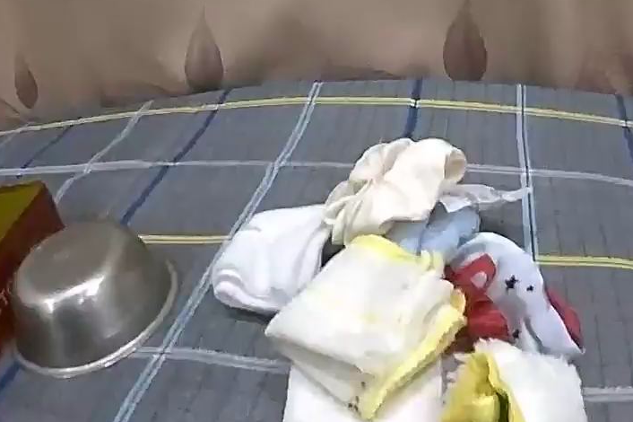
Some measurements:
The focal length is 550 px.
Compute the depth of the cloth seen at (380, 312) in camera coordinates. (Unit: centimetres)
23.7 centimeters
How much jaw opening does the cloth seen at (380, 312) require? (Unit: centimetres)
7.5 centimeters
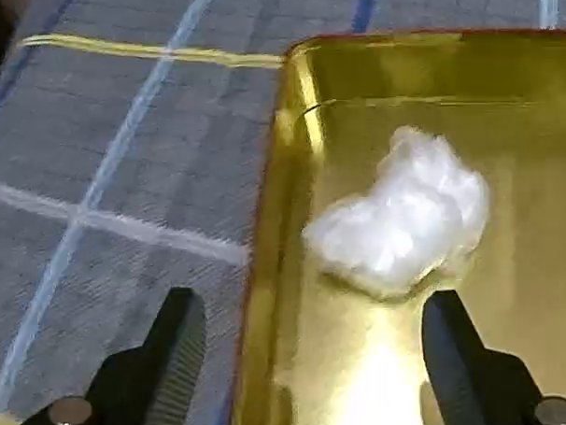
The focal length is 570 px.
Compute the depth of the white cloth seen at (422, 218) in camera coordinates. (Unit: centimetres)
20.7 centimeters
How much jaw opening does the white cloth seen at (422, 218) require? (Unit: centimetres)
6.4 centimeters
